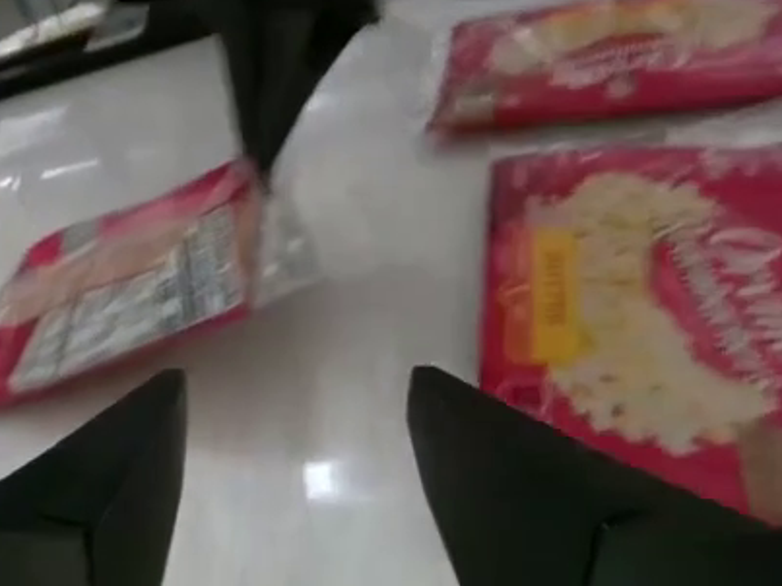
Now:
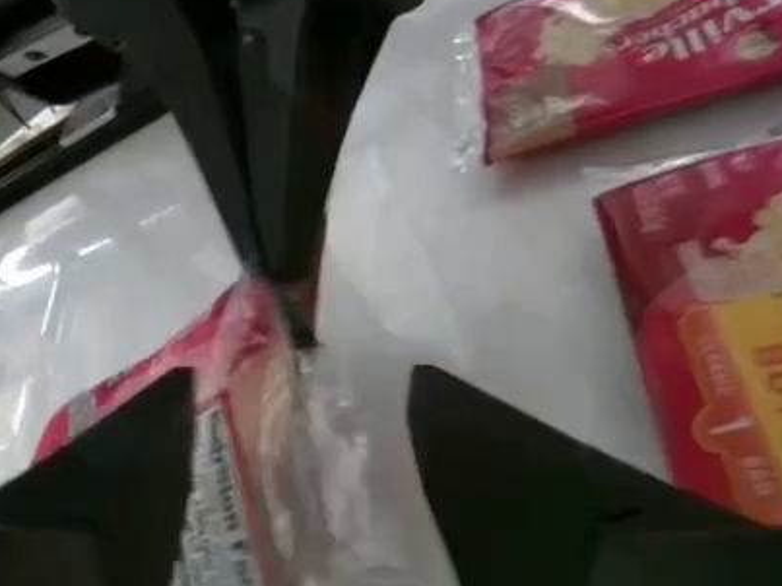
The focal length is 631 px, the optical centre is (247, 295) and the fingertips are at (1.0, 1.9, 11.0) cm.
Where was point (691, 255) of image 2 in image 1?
[533, 202]
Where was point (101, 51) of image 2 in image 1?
out of view
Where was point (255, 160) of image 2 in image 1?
[264, 94]
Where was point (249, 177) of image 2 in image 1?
[257, 103]
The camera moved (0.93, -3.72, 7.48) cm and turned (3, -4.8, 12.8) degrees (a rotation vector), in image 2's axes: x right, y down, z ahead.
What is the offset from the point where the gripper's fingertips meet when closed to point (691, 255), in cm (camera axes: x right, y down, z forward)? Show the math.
Match in image 1: (533, 202)
Lens distortion: small
With the camera's turn undone = (533, 202) rotated by (-3, 4.8, -12.8) degrees = (571, 163)
Parallax in x = 571 - 691 = -120 px
Pixels from centre = 571 - 247 = 324 px
Depth = (focal length × move right - pixels from centre × move ahead) / parallax = (631 × 0.93 - 324 × 7.48) / (-120) = (586.83 - 2423.52) / (-120) = -1836.69 / (-120) = 15.3 cm
Right of the camera = (x - centre x) × depth / focal length = (691 - 247) × 15.3 / 631 = 10.8 cm
Down from the camera = (y - centre y) × depth / focal length = (255 - 295) × 15.3 / 631 = -1.0 cm
From the fingertips = (right, down, depth) - fingertips = (10.8, -1.0, 15.3) - (1.0, 1.9, 11.0) = (9.8, -2.9, 4.3) cm
Between the fingers? no
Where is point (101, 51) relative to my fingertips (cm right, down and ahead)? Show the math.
Match in image 1: out of view, so can't triangulate
Depth by eye ≈ 19.1 cm
Right of the camera = (x - centre x) × depth / focal length = (101 - 247) × 19.1 / 631 = -4.4 cm
Down from the camera = (y - centre y) × depth / focal length = (51 - 295) × 19.1 / 631 = -7.4 cm
From the fingertips = (right, down, depth) - fingertips = (-4.4, -7.4, 19.1) - (1.0, 1.9, 11.0) = (-5.4, -9.3, 8.1) cm
Between the fingers? no
